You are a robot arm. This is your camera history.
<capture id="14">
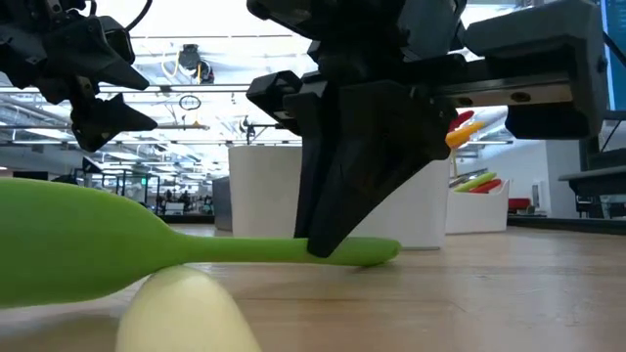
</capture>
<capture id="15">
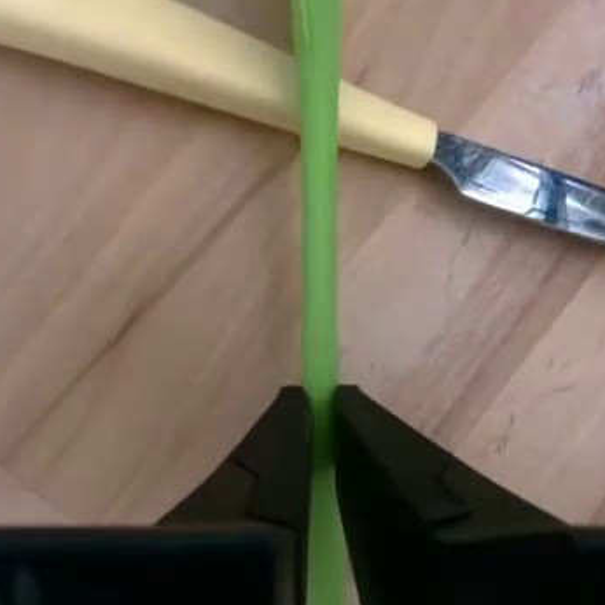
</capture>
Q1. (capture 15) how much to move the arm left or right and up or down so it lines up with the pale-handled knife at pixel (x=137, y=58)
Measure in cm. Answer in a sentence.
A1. The offset is 3.1 cm to the left and 6.2 cm up.

